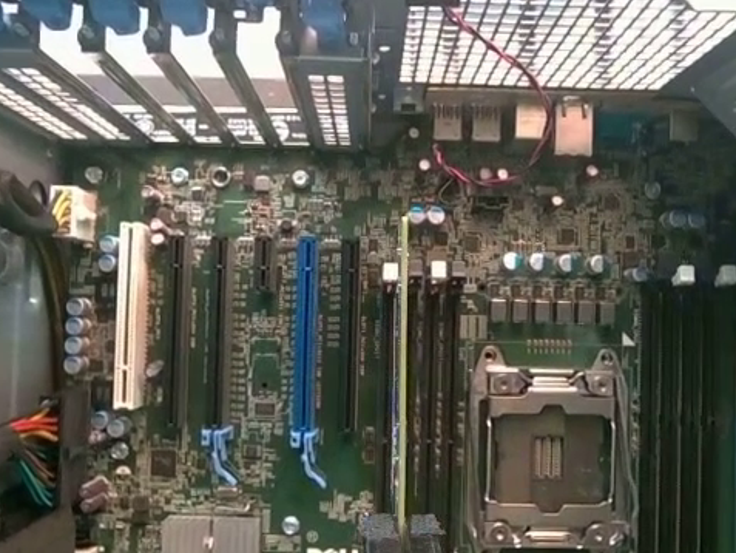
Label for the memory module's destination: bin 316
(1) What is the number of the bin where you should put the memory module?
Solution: The memory module should go in bin 316.
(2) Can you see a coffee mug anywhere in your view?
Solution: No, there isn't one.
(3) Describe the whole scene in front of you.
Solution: I'm looking at the inside of an open computer case, with a green circuit board filling most of the view. There are several expansion slots on the left, memory slots on the right and a metal-framed socket between the memory slots. Perforated metal panels run along the top, and bundles of colored wires are at the left edge.
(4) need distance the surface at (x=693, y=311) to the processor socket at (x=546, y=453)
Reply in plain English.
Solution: Estimated: 98 mm.
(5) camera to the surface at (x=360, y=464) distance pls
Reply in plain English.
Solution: Estimated at 287 mm.
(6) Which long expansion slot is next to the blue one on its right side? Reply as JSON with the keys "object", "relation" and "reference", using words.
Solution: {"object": "black expansion slot", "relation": "next to, on the right of", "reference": "blue expansion slot"}
